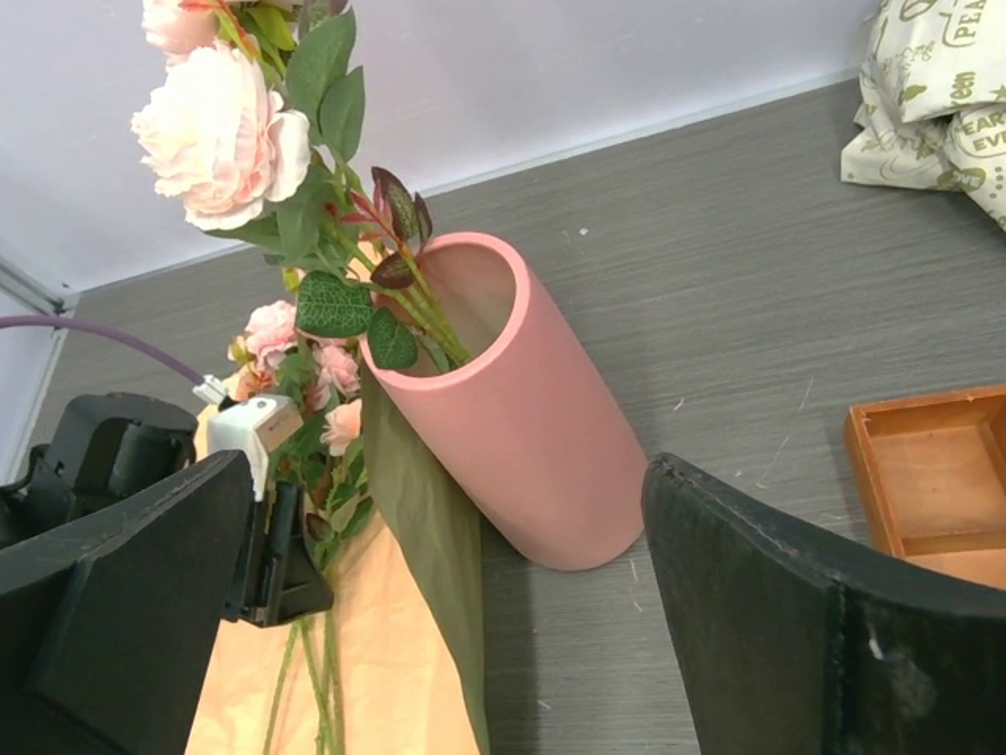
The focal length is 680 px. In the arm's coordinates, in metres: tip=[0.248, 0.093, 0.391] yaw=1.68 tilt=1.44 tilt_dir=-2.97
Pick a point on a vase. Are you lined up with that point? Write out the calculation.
Vase: at (535, 425)
Spot straight below the gripper: (667, 691)
Error right in the picture ≈ -0.021 m
Error up in the picture ≈ 0.097 m
Picture right, in the arm's axes = (cos(yaw), sin(yaw)) = (cos(1.68), sin(1.68)) = (-0.109, 0.994)
Picture up, in the arm's axes = (-sin(yaw), cos(yaw)) = (-0.994, -0.109)
Move = error right × picture right + error up × picture up = -0.021 × (-0.109, 0.994) + 0.097 × (-0.994, -0.109) = (-0.094, -0.031) m
New position = tip + move = (0.248, 0.093) + (-0.094, -0.031) = (0.154, 0.062) m
Length of the move = √((-0.094)² + (-0.031)²) = 0.099 m
Lined up (within 0.02 m)? 0.099 ≥ 0.02, so no
